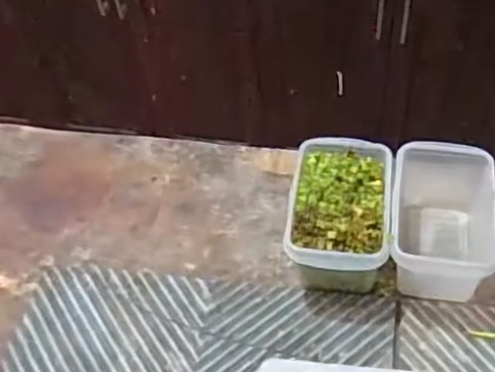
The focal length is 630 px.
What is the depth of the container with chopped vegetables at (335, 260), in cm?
69.2
